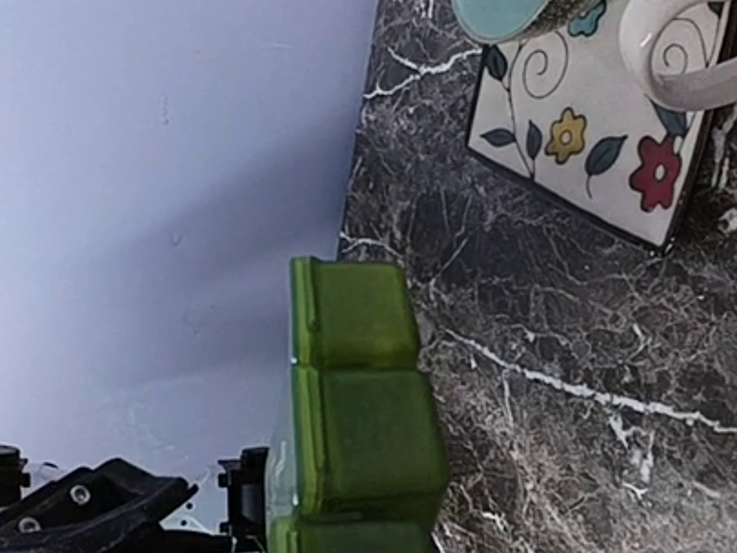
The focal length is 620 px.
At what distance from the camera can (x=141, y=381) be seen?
75.0cm

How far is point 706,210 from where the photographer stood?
0.899 feet

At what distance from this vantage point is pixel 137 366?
742 mm

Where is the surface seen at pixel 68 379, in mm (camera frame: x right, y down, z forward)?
(-377, 128, 714)

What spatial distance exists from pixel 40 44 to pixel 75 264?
257 millimetres

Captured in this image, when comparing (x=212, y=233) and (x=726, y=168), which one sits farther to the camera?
(x=212, y=233)

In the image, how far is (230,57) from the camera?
661mm

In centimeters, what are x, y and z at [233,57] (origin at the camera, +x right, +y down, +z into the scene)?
(-15.1, -24.7, 66.2)

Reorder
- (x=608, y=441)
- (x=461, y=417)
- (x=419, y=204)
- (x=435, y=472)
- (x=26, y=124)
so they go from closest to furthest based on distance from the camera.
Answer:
(x=435, y=472) < (x=608, y=441) < (x=461, y=417) < (x=419, y=204) < (x=26, y=124)

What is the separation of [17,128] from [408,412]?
0.667 m

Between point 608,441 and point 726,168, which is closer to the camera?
point 726,168

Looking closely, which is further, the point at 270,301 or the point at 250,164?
the point at 270,301

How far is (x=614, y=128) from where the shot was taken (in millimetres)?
323

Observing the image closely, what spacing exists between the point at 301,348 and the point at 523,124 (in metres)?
0.329

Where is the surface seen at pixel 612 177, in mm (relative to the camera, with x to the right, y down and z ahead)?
(133, -54, 321)

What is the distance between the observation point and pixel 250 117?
0.691 m

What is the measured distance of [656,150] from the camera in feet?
0.963

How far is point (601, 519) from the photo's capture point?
32.5 centimetres

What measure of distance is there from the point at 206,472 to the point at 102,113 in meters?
0.496

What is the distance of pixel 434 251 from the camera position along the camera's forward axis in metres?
0.522

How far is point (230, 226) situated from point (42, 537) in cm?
60.1

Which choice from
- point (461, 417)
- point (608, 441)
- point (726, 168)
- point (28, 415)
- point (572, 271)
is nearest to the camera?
point (726, 168)

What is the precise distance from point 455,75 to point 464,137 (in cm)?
6.0
